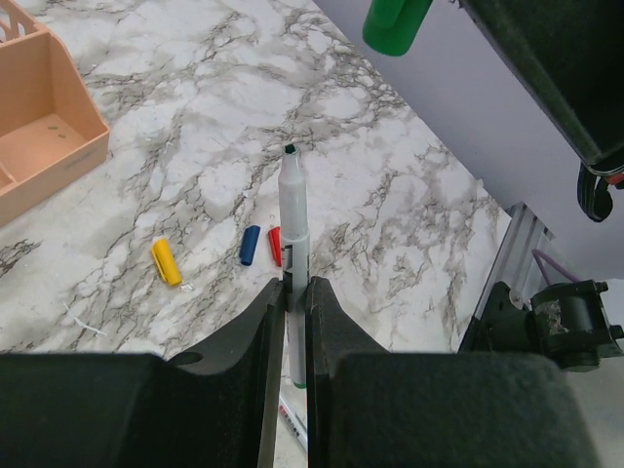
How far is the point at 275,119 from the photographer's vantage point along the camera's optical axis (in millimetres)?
474

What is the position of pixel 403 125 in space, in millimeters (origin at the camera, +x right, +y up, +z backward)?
(140, 182, -611)

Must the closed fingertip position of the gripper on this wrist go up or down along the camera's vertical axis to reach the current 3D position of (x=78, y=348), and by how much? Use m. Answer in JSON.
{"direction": "down", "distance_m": 0.062}

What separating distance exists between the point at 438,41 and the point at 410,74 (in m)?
0.067

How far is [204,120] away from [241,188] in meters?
0.089

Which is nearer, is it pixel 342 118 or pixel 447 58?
pixel 342 118

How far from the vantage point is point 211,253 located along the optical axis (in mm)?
359

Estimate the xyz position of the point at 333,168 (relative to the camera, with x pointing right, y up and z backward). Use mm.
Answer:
(23, 91, -491)

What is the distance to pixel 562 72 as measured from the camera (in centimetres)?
8.7

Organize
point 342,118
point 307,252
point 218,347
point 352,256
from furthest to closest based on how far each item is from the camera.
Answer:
point 342,118, point 352,256, point 307,252, point 218,347

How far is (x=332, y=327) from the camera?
0.309 feet

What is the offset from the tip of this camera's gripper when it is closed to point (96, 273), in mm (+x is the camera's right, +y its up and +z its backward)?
(-168, -9, -154)

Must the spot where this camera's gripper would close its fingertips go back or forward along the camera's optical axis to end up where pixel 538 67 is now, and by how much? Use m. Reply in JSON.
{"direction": "back", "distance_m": 0.066}

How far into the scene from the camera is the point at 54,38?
27.2 cm

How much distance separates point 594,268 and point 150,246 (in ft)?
2.414

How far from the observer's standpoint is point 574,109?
0.094 m

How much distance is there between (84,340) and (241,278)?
0.136 meters

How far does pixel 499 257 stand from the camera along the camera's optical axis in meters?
0.591

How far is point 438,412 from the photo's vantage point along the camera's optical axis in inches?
1.23

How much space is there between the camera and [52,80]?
12.04 inches

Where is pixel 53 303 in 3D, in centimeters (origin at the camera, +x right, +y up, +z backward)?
(-19.5, -4.8, -28.1)

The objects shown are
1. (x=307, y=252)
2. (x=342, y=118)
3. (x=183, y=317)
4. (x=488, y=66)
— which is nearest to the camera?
(x=307, y=252)

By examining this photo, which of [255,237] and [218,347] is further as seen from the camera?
[255,237]

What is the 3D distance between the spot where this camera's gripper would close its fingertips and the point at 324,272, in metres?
0.267

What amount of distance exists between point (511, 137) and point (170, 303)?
0.584 meters

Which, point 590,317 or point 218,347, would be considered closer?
point 218,347

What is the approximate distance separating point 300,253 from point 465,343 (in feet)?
1.384
